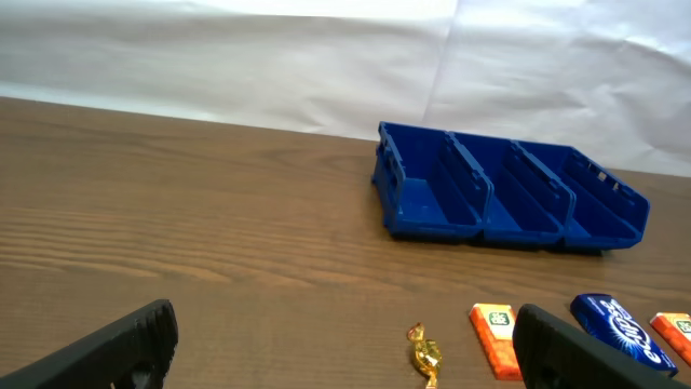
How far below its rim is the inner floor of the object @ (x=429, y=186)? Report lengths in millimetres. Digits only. 76
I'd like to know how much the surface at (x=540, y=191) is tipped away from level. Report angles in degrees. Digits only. 85
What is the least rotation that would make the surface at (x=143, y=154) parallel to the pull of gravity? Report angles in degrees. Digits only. 90
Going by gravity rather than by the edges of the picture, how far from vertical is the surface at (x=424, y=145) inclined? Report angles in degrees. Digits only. 5
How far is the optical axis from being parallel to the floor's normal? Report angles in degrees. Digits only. 57
